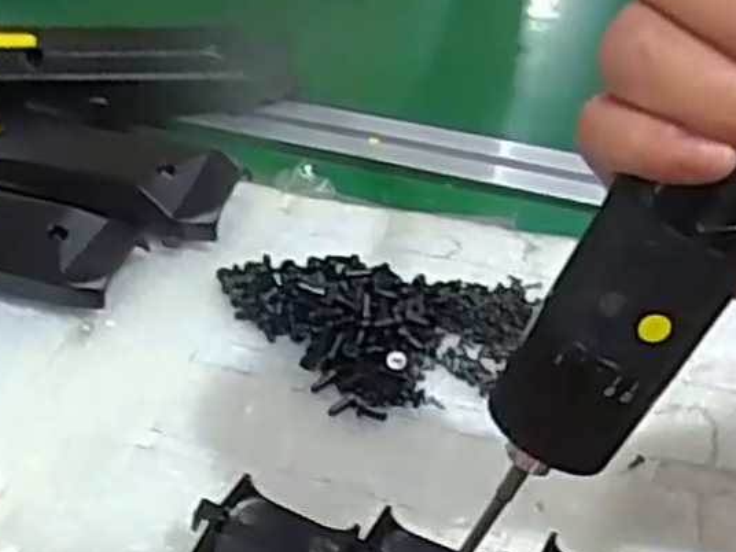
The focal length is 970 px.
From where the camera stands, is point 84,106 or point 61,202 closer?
point 61,202

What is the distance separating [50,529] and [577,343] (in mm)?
227

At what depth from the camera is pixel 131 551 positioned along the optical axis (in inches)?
13.62

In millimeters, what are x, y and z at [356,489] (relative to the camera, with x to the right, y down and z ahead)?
(-5, 82, 366)

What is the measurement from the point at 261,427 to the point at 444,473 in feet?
0.251

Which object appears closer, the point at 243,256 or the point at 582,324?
the point at 582,324

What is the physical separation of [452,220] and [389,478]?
6.12 inches

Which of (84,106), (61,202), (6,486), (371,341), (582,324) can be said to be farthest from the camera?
(84,106)

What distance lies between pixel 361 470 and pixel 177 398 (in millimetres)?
87

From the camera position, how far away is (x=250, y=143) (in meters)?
0.555

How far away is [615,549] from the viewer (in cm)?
34.3

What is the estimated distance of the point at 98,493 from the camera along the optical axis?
0.366 metres

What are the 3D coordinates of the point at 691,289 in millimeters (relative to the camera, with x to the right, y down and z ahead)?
(67, 3, 208)

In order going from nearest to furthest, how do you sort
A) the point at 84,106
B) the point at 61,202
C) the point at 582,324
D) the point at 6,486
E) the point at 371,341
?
1. the point at 582,324
2. the point at 6,486
3. the point at 371,341
4. the point at 61,202
5. the point at 84,106

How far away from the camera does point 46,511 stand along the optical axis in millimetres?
359

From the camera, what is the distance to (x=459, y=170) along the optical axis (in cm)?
53.5

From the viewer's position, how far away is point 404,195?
20.55 inches

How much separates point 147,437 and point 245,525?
0.222ft

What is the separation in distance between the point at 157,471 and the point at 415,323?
0.415 feet

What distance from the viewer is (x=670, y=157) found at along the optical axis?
196 millimetres

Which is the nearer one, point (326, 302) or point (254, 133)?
point (326, 302)

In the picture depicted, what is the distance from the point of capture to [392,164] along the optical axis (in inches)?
21.38

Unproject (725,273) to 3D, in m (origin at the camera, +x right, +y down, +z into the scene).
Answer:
(0.073, 0.000, 0.208)
